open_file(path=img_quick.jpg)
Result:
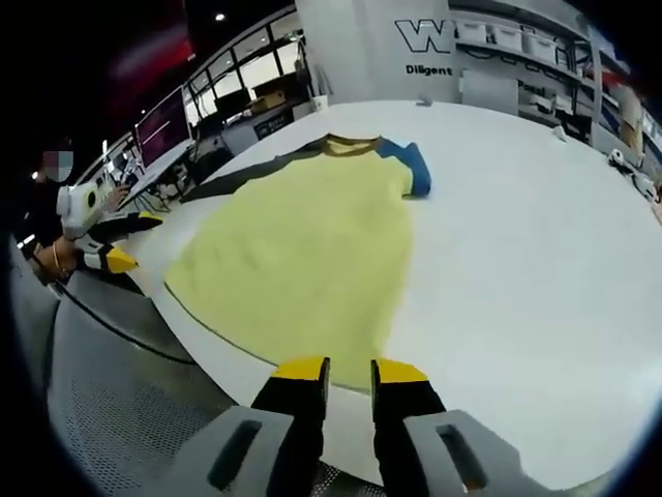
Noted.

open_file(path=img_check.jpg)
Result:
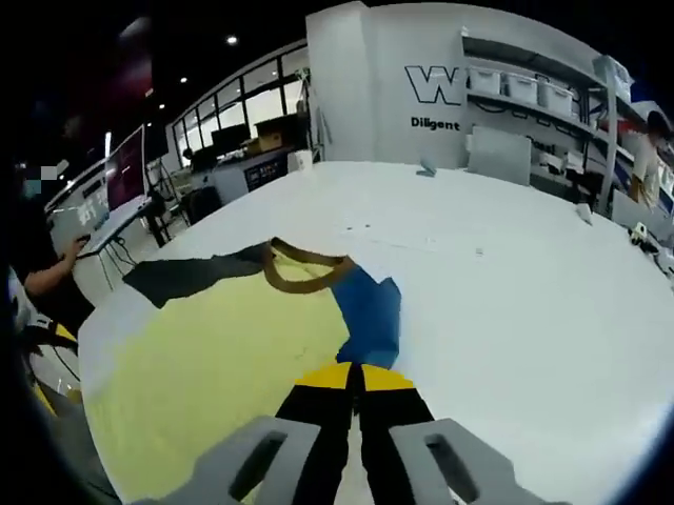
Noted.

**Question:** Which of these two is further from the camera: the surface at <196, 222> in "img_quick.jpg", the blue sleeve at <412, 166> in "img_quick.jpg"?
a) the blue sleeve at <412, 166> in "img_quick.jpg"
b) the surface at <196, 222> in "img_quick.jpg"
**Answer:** b

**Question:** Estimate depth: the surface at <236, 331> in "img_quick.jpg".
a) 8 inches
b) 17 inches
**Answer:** a

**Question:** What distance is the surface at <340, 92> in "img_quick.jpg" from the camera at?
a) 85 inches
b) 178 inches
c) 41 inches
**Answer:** a

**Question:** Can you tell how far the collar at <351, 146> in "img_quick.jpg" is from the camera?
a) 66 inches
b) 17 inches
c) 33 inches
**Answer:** b

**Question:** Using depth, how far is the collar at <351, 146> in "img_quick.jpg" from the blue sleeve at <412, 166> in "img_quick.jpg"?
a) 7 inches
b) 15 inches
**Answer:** a

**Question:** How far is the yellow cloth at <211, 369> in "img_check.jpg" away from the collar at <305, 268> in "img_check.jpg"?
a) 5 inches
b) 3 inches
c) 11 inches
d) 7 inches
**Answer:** d

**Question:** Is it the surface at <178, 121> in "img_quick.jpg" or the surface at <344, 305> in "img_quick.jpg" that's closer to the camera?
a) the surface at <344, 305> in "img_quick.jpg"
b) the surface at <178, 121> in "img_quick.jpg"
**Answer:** a

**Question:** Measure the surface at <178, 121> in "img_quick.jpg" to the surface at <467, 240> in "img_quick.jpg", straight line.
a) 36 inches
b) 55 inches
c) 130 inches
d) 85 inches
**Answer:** a

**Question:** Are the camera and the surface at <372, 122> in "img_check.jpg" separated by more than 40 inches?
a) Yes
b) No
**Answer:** a

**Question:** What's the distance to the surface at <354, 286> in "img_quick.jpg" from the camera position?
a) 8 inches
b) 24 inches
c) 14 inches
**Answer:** a

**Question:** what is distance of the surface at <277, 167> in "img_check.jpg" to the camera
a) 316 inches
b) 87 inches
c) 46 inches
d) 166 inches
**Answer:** b

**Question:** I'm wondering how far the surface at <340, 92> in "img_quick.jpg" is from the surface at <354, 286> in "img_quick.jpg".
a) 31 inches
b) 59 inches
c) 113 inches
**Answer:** c

